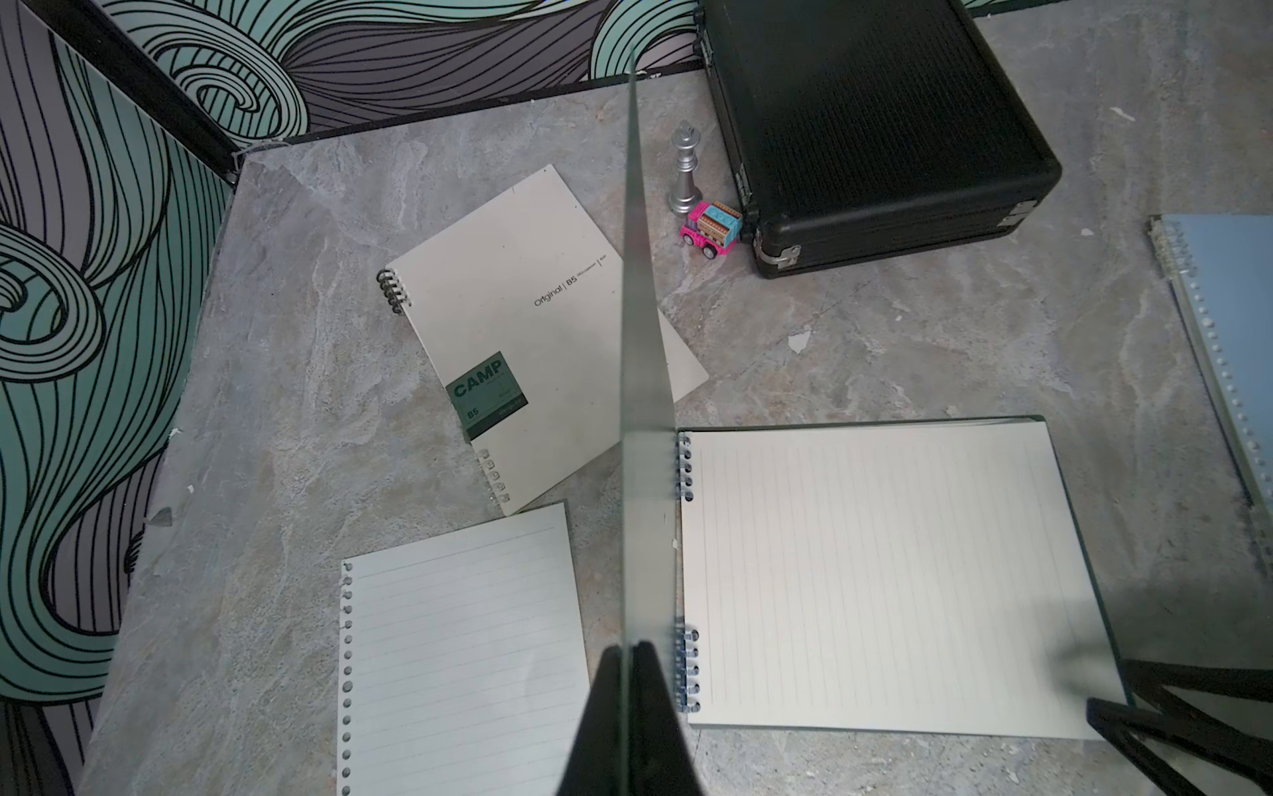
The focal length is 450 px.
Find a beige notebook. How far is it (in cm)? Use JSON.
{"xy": [506, 291], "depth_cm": 40.3}
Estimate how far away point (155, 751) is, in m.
0.314
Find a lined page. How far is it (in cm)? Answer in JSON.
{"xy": [461, 631], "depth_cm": 31.6}
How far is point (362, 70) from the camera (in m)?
0.481
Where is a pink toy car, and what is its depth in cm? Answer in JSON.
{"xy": [713, 225], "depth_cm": 36.4}
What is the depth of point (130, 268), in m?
0.437
